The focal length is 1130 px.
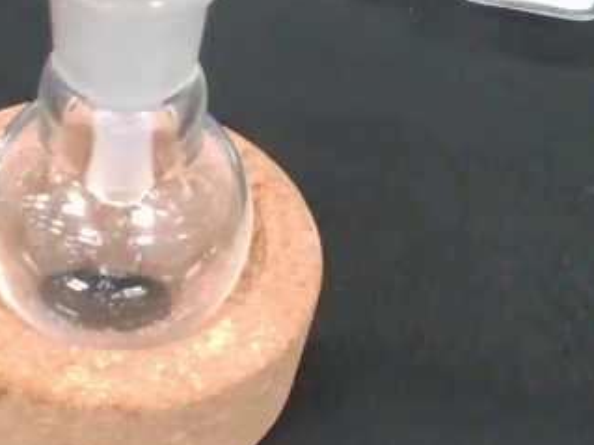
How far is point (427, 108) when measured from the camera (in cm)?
29.8

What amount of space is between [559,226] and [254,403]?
109 millimetres

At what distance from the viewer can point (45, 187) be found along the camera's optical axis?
7.22 inches

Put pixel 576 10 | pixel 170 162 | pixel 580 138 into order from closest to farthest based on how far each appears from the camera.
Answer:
pixel 170 162 → pixel 580 138 → pixel 576 10

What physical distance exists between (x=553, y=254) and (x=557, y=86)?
66 millimetres

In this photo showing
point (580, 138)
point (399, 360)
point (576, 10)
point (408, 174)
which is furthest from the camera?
point (576, 10)

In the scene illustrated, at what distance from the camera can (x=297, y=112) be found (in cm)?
28.7

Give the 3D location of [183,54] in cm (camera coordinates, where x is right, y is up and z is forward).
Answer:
(-1.7, 2.5, 17.0)

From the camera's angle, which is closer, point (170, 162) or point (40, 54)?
point (170, 162)

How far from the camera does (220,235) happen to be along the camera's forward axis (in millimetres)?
195

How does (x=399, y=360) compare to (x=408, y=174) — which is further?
(x=408, y=174)

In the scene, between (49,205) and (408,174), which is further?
(408,174)

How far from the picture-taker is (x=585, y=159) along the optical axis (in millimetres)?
296

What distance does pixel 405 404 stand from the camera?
0.229m

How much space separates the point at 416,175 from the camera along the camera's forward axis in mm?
278

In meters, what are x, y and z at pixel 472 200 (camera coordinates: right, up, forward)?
(0.042, 0.005, 0.276)

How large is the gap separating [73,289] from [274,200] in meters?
0.050

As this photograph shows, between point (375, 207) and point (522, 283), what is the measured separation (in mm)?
37

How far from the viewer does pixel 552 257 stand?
0.878 feet

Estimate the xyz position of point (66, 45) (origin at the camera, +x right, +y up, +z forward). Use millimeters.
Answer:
(-34, 26, 166)

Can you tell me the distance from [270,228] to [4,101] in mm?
91

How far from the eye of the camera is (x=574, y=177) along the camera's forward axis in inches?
11.39

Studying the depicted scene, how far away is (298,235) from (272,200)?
1.0 cm
